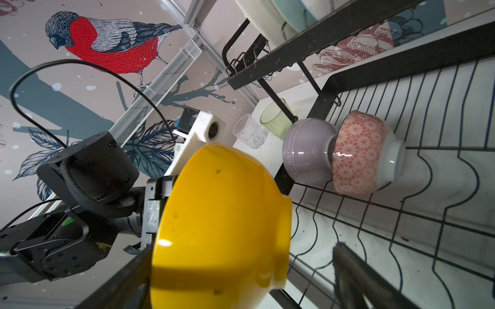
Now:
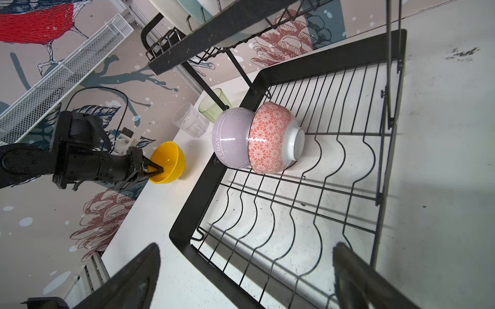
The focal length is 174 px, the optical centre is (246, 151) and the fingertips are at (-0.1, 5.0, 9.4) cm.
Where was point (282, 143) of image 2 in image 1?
[379, 160]
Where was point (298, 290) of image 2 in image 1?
out of view
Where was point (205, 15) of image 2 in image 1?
[308, 20]
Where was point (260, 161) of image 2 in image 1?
[347, 180]
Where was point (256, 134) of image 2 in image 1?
[344, 148]
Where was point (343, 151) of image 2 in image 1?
[474, 172]
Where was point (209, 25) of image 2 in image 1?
[314, 30]
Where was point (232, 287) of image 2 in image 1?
out of view
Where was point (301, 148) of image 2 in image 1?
[401, 167]
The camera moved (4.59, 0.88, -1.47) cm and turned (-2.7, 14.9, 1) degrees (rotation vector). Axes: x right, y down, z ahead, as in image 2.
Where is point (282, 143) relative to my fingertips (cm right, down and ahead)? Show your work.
In image 1: (379, 160)
Lens distortion: small
Without the rotation = (379, 160) rotated by (2.7, -14.9, -1) degrees = (318, 149)
Parallax in x = 318 - 282 = 36 px
Pixels from centre = 318 - 246 = 72 px
Depth = (focal length * move right - pixels from centre * move ahead) / parallax = (174 * 4.59 - 72 * (-1.47)) / 36 = (798.66 - (-105.84)) / 36 = 904.5 / 36 = 25.1 cm
Right of the camera = (x - centre x) * depth / focal length = (282 - 246) * 25.1 / 174 = 5.2 cm
Down from the camera = (y - centre y) * depth / focal length = (143 - 151) * 25.1 / 174 = -1.2 cm
From the fingertips = (right, down, depth) - fingertips = (5.2, -1.2, 25.1) - (-0.1, 5.0, 9.4) = (5.3, -6.2, 15.7) cm
Is that point where the fingertips would close? no
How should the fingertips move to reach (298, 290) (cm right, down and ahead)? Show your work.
In image 1: out of view, so can't triangulate
Estimated depth ~ 21.9 cm
Right of the camera ~ 6.5 cm
Down from the camera ~ 16.4 cm
From the fingertips = (right, down, depth) - fingertips = (6.5, 16.4, 21.9) - (-0.1, 5.0, 9.4) = (6.6, 11.4, 12.5) cm
Is that point where the fingertips would close? no
